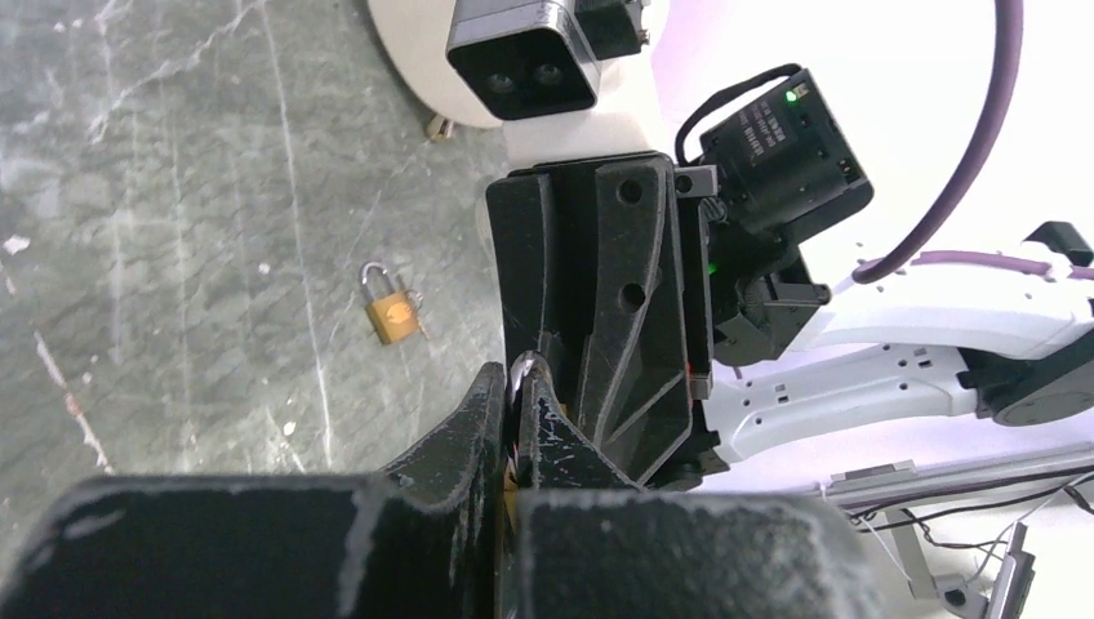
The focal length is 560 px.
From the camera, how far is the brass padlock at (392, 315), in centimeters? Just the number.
39.0

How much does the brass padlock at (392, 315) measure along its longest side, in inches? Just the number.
2.4

